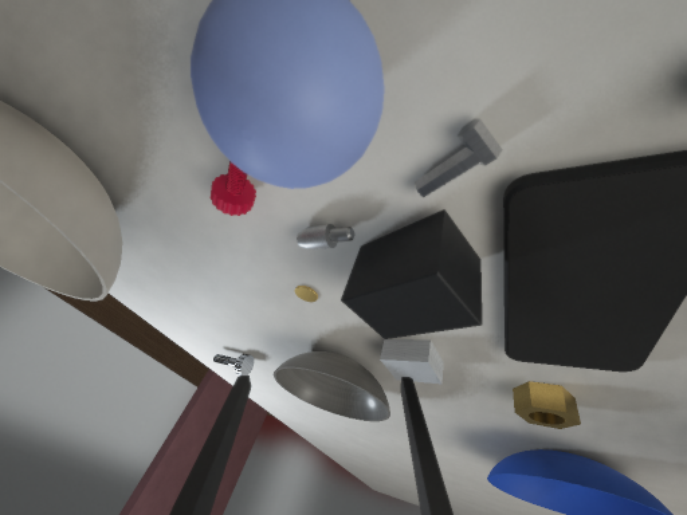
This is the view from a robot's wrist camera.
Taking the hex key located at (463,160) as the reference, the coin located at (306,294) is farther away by 12.4 centimetres.
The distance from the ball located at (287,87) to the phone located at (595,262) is 15.0 centimetres.
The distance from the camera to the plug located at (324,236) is 16.6 centimetres.
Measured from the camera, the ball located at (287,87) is 6.9 centimetres away.
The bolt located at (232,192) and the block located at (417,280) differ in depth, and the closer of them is the block.
